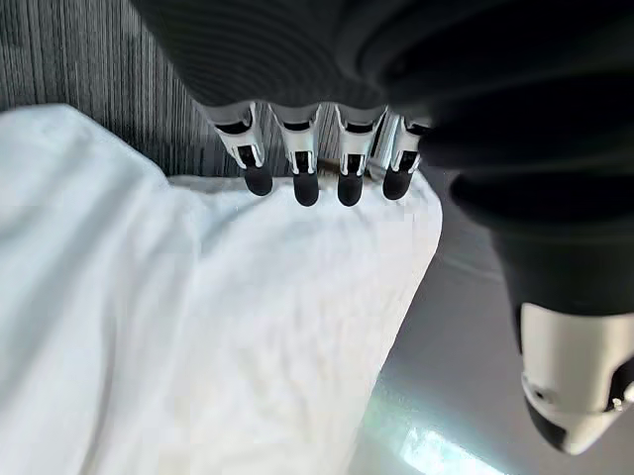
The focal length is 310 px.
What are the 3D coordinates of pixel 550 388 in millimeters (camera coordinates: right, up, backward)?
(59, -35, -82)

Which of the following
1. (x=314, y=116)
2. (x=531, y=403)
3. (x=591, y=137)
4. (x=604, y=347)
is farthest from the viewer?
(x=314, y=116)

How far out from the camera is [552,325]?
0.072 metres

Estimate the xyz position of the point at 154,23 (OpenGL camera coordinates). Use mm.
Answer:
(-36, 50, -66)

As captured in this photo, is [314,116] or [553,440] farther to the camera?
[314,116]

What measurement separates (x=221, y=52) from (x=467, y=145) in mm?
57

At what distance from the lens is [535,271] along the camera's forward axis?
67 millimetres

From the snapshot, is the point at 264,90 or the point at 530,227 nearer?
the point at 530,227

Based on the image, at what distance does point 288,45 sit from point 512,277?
72mm

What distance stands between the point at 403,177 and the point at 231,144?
9.3 cm

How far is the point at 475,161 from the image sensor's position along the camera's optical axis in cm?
6.2

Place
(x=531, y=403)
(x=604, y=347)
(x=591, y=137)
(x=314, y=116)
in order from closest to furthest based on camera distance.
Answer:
(x=591, y=137) < (x=604, y=347) < (x=531, y=403) < (x=314, y=116)

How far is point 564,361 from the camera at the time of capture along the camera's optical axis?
0.075 meters

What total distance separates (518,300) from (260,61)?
0.274ft

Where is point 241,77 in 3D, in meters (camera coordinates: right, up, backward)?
(-0.020, 0.044, -0.077)

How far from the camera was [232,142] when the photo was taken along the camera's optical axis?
0.445 ft

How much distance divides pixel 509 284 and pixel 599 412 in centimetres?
4.0

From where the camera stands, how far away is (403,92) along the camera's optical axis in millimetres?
63

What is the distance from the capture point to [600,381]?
0.241 ft

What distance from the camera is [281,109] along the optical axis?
9.9 cm

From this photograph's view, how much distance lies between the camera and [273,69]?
0.073 meters

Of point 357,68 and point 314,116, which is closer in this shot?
point 357,68
